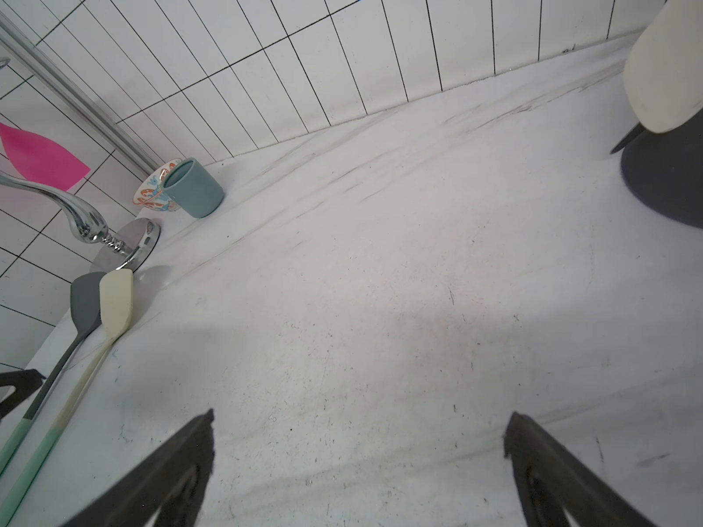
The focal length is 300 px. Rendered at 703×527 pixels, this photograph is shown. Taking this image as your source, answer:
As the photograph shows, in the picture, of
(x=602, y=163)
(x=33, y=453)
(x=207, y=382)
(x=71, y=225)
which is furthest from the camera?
(x=71, y=225)

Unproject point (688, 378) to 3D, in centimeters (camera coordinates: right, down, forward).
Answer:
(20.1, 6.4, 16.9)

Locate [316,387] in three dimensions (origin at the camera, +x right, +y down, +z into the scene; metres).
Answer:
(-0.032, 0.106, 0.270)

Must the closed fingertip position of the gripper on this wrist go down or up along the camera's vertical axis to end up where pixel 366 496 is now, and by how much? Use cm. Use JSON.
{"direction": "down", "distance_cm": 10.3}

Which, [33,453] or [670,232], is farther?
[33,453]

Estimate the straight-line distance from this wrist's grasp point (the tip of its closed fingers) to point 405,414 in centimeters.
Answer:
14.8

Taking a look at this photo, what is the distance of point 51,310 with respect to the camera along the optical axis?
2.006 feet

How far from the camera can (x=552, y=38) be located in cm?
39.1

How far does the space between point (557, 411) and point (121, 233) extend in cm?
75.1

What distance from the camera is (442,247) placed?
294 mm

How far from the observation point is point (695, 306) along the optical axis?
7.30 inches

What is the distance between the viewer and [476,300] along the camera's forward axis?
0.819 ft

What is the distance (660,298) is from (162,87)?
0.790 meters

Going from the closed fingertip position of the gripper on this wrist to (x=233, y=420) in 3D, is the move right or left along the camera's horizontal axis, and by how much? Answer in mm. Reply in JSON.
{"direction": "left", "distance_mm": 117}

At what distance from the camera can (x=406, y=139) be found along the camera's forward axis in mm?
416

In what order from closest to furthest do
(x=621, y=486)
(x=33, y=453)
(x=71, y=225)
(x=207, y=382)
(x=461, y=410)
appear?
(x=621, y=486), (x=461, y=410), (x=207, y=382), (x=33, y=453), (x=71, y=225)

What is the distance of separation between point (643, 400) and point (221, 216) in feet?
1.824

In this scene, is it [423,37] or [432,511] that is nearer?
[432,511]

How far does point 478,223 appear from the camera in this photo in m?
0.290

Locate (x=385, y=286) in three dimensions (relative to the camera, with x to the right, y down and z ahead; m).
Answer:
(0.035, 0.022, 0.298)

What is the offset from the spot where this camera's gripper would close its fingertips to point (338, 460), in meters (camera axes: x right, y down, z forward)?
(-0.013, 0.092, 0.134)

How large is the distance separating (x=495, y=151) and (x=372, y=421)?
297mm

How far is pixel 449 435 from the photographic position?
20.6cm

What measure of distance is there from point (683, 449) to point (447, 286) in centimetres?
16.5

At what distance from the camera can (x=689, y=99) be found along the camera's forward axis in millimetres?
166

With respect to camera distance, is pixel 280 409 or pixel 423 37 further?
pixel 423 37

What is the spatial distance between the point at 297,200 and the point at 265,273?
0.399ft
